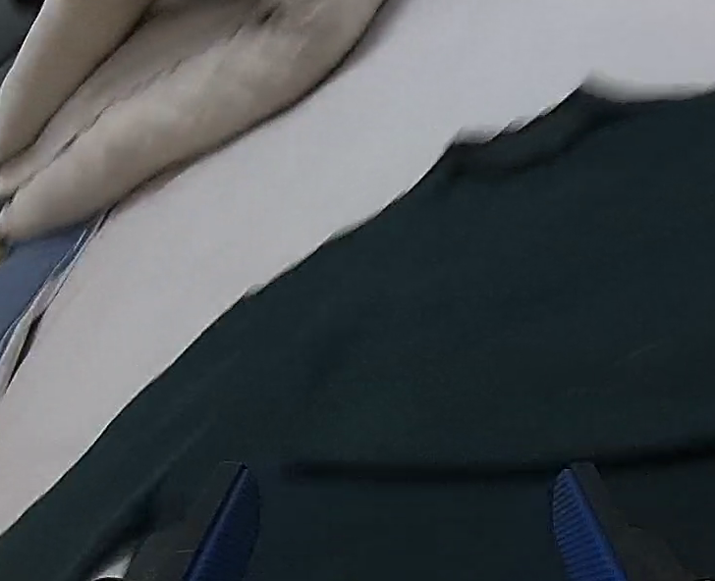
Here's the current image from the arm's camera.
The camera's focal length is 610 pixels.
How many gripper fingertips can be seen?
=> Two
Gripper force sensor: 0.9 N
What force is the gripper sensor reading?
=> 0.9 N
What's the distance from my viewpoint to the rolled beige duvet seen at (223,13)?
=> about 0.692 meters
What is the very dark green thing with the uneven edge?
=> It looks like a large piece of dark cloth.
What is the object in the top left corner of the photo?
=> A beige folded or rolled soft fabric item
How far from the camera would you say pixel (691,470) is?
=> about 0.148 meters
